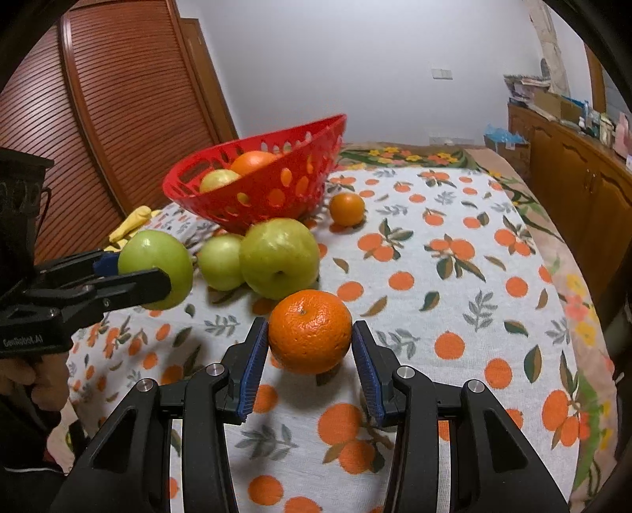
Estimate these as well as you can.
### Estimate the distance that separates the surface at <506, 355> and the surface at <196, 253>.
About 13.5 in.

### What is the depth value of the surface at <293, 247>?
The camera is 6.5 in from the surface at <293, 247>.

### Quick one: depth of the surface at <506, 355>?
Close to 4.3 in.

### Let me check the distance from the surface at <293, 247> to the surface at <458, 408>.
Roughly 5.3 in in a straight line.

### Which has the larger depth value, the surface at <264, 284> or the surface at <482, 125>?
It would be the surface at <482, 125>.

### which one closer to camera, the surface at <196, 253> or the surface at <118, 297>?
The surface at <118, 297>, it seems.

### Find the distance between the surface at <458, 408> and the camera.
The camera is 2.4 in from the surface at <458, 408>.

